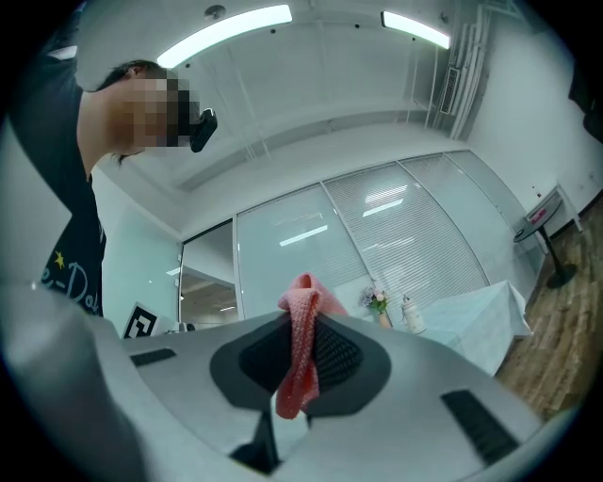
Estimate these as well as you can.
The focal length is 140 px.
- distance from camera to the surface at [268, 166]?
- 76.8 in.
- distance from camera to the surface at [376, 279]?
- 39.6 in.
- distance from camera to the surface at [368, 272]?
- 41.3 in.
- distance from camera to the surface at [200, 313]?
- 99.1 in.
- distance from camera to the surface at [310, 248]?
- 49.0 in.
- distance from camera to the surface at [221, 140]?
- 65.1 in.
